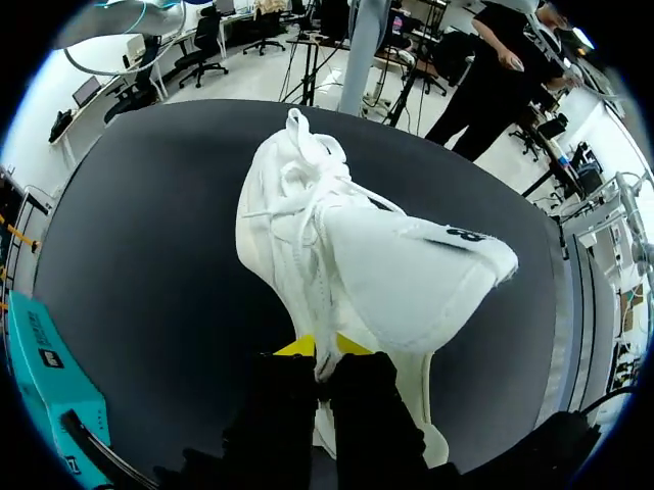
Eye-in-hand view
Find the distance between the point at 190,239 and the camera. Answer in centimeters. Around 26.8 cm.
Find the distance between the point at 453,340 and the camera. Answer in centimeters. Around 25.2 cm.
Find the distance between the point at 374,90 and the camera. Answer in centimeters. Around 161.6 cm.
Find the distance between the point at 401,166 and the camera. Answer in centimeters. Around 35.5 cm.
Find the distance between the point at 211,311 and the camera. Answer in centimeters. Around 23.8 cm.
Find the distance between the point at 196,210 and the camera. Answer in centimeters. Around 28.5 cm.
